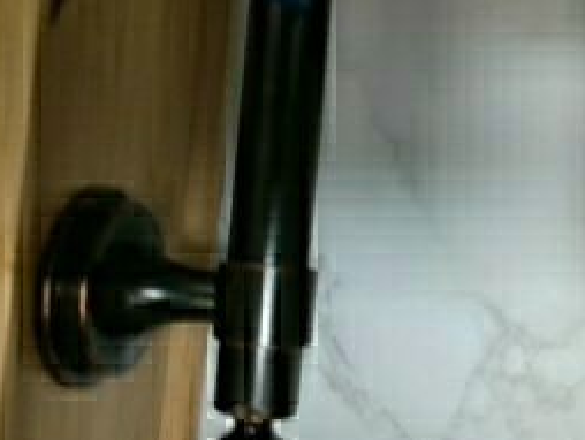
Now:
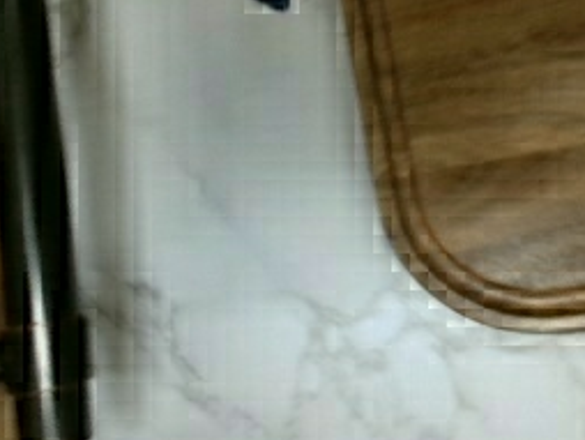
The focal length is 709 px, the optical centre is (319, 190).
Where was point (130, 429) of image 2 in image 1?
hidden
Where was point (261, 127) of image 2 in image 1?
[482, 108]
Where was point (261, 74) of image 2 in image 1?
[495, 50]
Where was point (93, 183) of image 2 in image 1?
hidden
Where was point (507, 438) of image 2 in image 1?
out of view
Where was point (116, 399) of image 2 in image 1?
hidden
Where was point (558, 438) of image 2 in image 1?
out of view
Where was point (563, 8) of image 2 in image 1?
out of view
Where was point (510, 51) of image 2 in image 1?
out of view
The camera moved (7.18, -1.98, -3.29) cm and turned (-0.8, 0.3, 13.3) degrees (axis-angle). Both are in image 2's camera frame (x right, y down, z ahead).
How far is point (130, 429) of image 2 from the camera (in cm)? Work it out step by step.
In image 1: hidden, so can't triangulate
Depth by eye ~ 29.4 cm
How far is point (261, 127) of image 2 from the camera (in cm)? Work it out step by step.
In image 1: (482, 108)
Lens distortion: small
With the camera's turn undone = (482, 108) rotated by (0.8, -0.3, -13.3) degrees = (454, 63)
Disparity in x = 454 - 261 = 193 px
Pixels from centre = 454 - 319 = 135 px
Depth = (focal length * move right - pixels from centre * move ahead) / disparity = (709 * 7.18 - 135 * (-3.29)) / 193 = (5090.62 - (-444.15)) / 193 = 5534.77 / 193 = 28.7 cm
